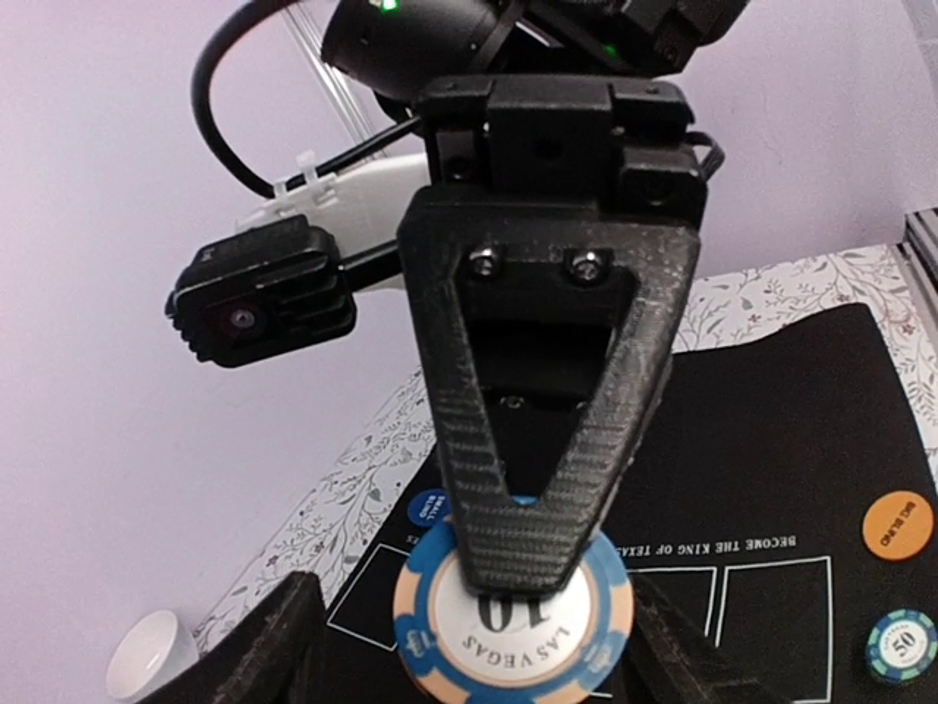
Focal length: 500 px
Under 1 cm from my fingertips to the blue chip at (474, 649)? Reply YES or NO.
NO

